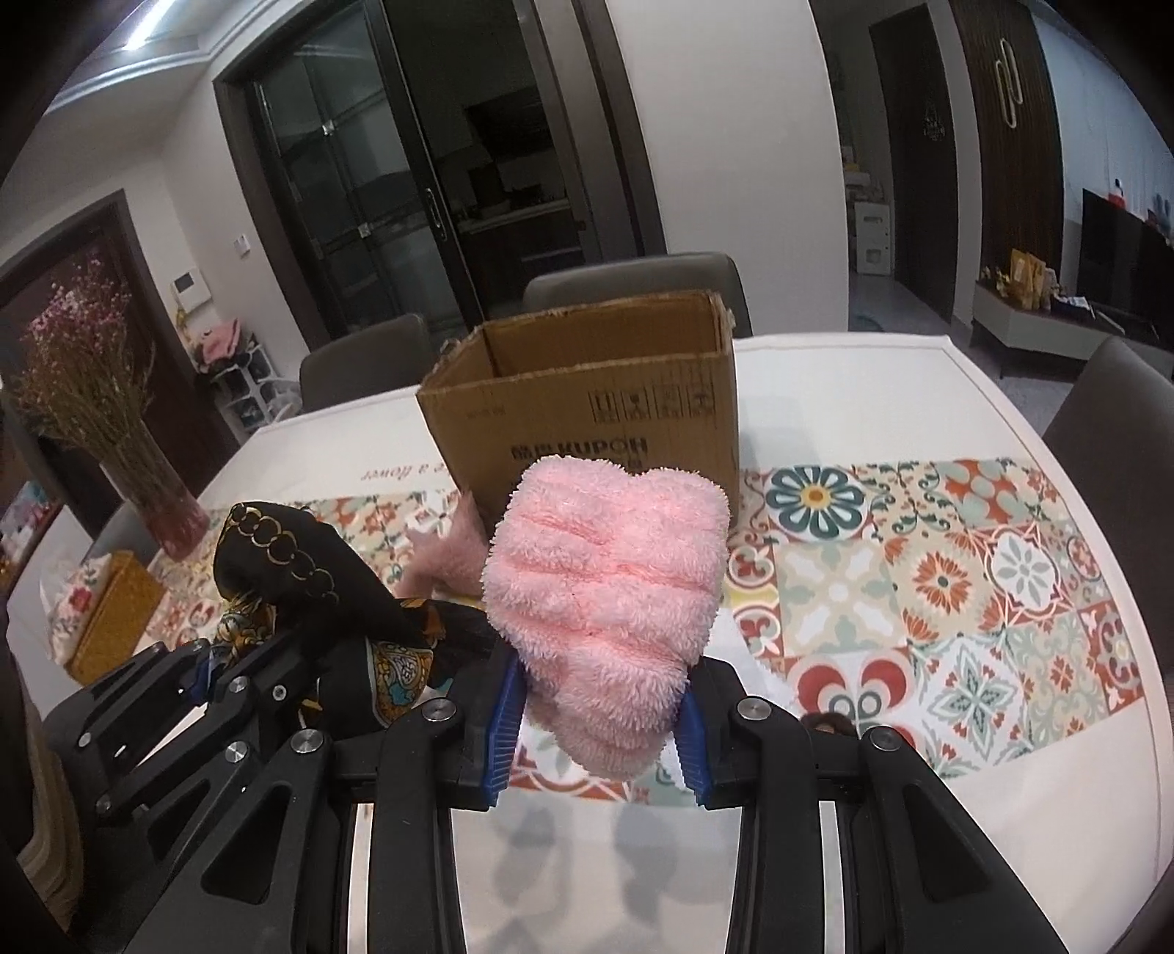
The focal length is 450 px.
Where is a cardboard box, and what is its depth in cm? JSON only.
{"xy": [629, 382], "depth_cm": 27.5}
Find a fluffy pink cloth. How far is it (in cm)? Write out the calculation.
Position in the image: (605, 568)
Opposite edges: (482, 574), (705, 642)
Size in pixels = sqrt((705 - 482)^2 + (642 - 574)^2) = 233 px
Real size ≈ 5.1 cm
Depth = focal length * real size / size in pixels = 450 * 5.1 / 233 = 9.8 cm
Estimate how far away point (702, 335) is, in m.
0.383
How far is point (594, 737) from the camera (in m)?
0.091
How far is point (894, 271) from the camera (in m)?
2.566
